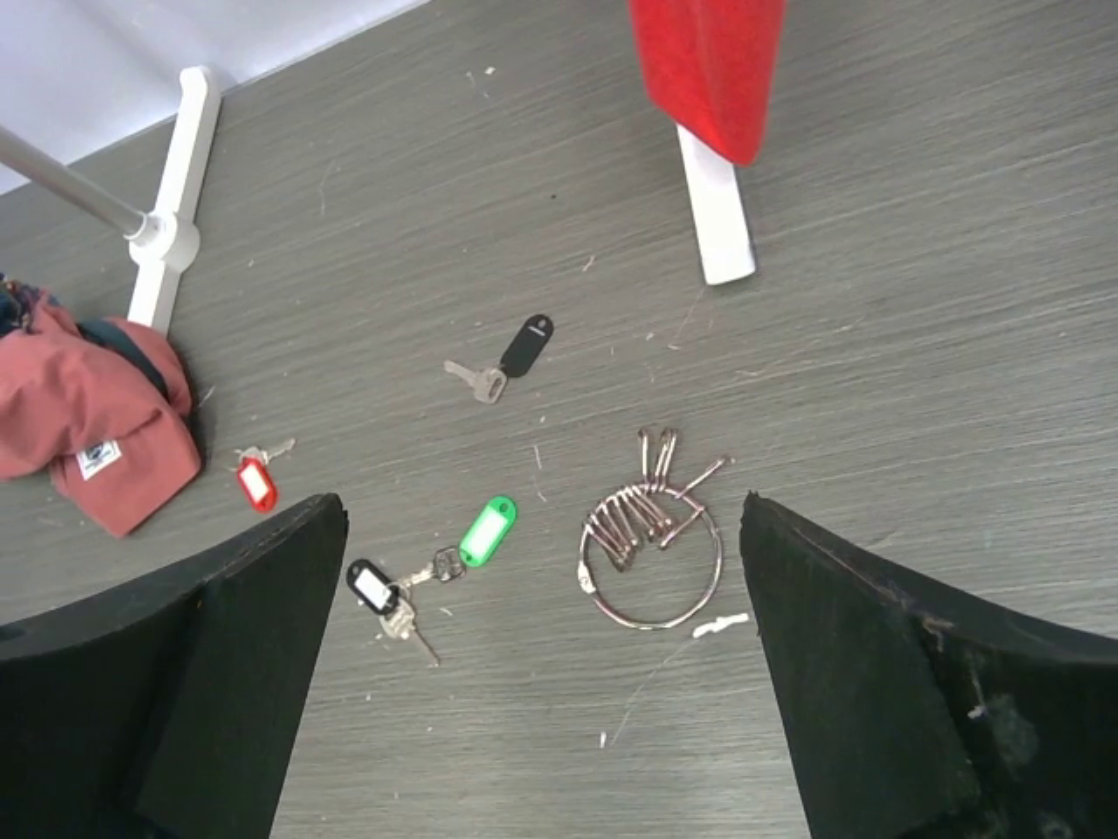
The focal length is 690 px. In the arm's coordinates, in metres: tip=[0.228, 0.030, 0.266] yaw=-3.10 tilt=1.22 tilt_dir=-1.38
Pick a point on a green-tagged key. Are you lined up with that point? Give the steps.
Green-tagged key: pixel (489, 530)
Where the gripper would land if it went straight down: (720, 597)
Error right in the image ≈ -0.140 m
Error up in the image ≈ 0.045 m
Image right, in the arm's axes = (cos(yaw), sin(yaw)) = (cos(-3.10), sin(-3.10)) = (-0.999, -0.042)
Image up, in the arm's axes = (-sin(yaw), cos(yaw)) = (0.042, -0.999)
Move = error right · image right + error up · image up = -0.140 · (-0.999, -0.042) + 0.045 · (0.042, -0.999) = (0.142, -0.039) m
Goal = tip + move = (0.228, 0.030) + (0.142, -0.039) = (0.370, -0.009) m
Length of the move = √(0.142² + (-0.039)²) = 0.147 m
Lined up (within 0.02 m)? 0.147 ≥ 0.02, so no
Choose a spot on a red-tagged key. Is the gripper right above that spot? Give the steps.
Red-tagged key: pixel (257, 481)
Where the gripper would land if it went straight down: (720, 597)
Error right in the image ≈ -0.336 m
Error up in the image ≈ 0.093 m
Image right, in the arm's axes = (cos(yaw), sin(yaw)) = (cos(-3.10), sin(-3.10)) = (-0.999, -0.042)
Image up, in the arm's axes = (-sin(yaw), cos(yaw)) = (0.042, -0.999)
Move = error right · image right + error up · image up = -0.336 · (-0.999, -0.042) + 0.093 · (0.042, -0.999) = (0.340, -0.079) m
Goal = tip + move = (0.228, 0.030) + (0.340, -0.079) = (0.568, -0.049) m
Length of the move = √(0.340² + (-0.079)²) = 0.349 m
Lined up (within 0.02 m)? 0.349 ≥ 0.02, so no
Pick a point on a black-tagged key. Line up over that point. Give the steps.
Black-tagged key: pixel (371, 584)
Where the gripper would land if it went straight down: (720, 597)
Error right in the image ≈ -0.228 m
Error up in the image ≈ 0.013 m
Image right, in the arm's axes = (cos(yaw), sin(yaw)) = (cos(-3.10), sin(-3.10)) = (-0.999, -0.042)
Image up, in the arm's axes = (-sin(yaw), cos(yaw)) = (0.042, -0.999)
Move = error right · image right + error up · image up = -0.228 · (-0.999, -0.042) + 0.013 · (0.042, -0.999) = (0.228, -0.003) m
Goal = tip + move = (0.228, 0.030) + (0.228, -0.003) = (0.456, 0.027) m
Length of the move = √(0.228² + (-0.003)²) = 0.228 m
Lined up before moving (within 0.02 m)? 0.228 ≥ 0.02, so no
